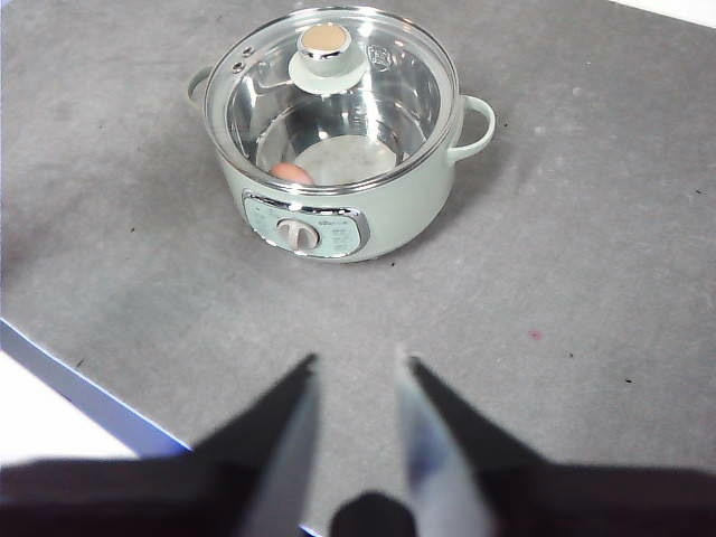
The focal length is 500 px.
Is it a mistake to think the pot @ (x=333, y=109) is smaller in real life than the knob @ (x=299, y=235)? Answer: yes
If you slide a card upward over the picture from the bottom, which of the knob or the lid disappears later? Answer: the lid
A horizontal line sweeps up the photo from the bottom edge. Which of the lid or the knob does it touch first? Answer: the knob
